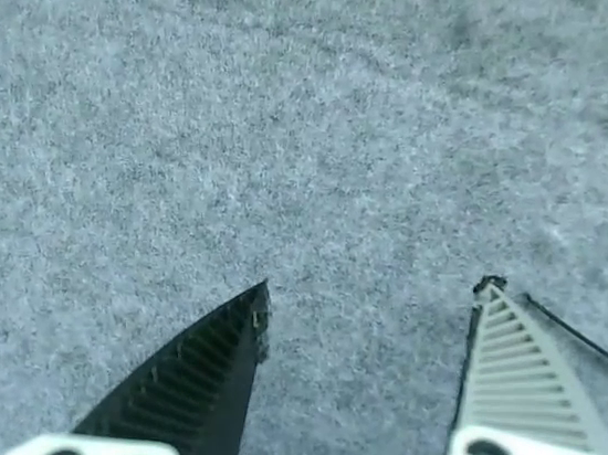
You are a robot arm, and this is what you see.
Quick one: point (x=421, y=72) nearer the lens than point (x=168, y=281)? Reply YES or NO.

YES

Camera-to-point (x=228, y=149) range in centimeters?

~15.8 centimetres

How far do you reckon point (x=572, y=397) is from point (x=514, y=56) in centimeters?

~8.8 centimetres

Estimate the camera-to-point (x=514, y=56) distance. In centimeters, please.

~13.3 centimetres

